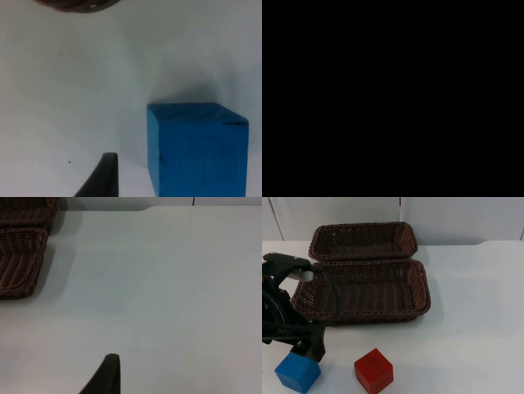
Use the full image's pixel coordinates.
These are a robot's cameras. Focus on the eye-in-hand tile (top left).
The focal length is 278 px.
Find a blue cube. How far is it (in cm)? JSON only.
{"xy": [198, 150], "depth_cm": 15.1}
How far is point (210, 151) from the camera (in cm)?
15.1
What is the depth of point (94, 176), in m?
0.092
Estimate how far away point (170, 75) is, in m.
0.194
